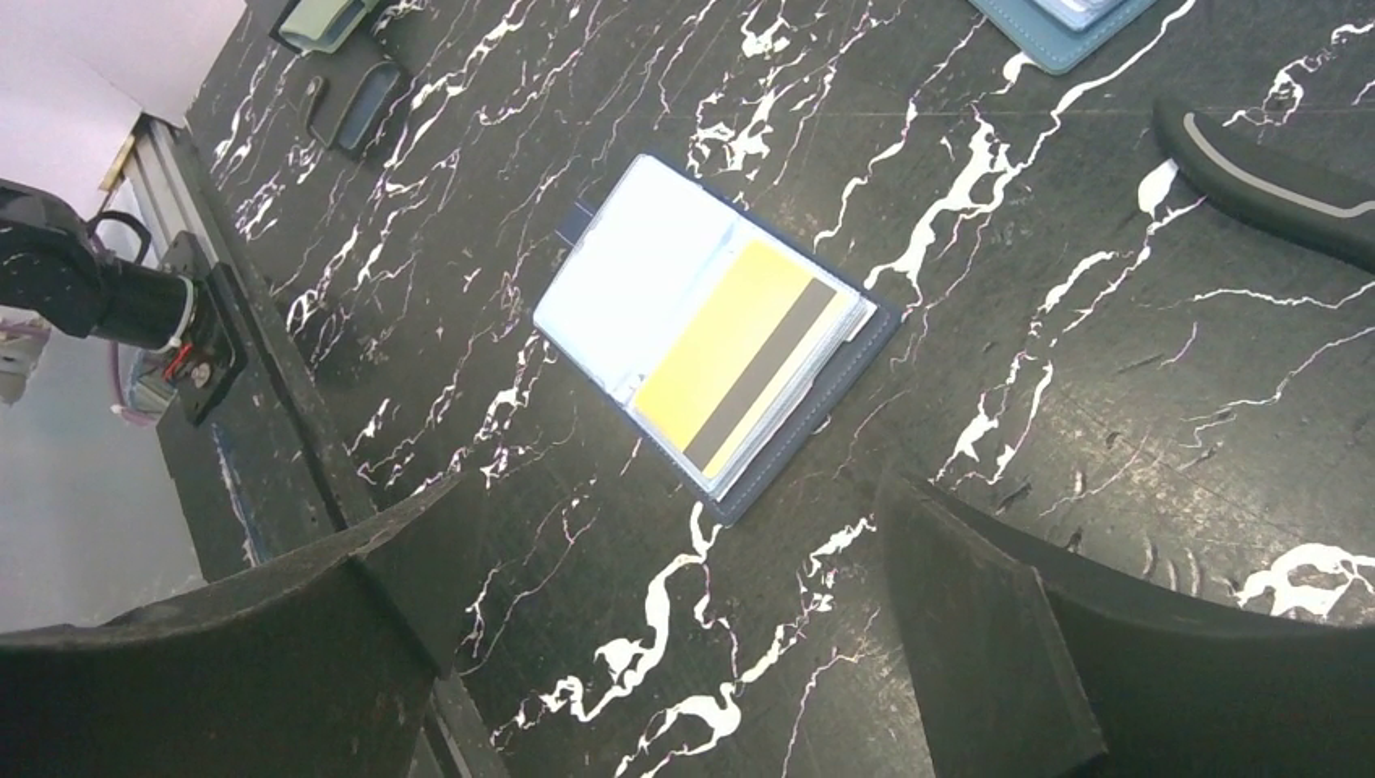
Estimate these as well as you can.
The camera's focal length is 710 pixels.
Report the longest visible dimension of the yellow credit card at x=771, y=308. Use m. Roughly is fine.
0.09
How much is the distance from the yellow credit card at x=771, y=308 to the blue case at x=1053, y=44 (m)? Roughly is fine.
0.14
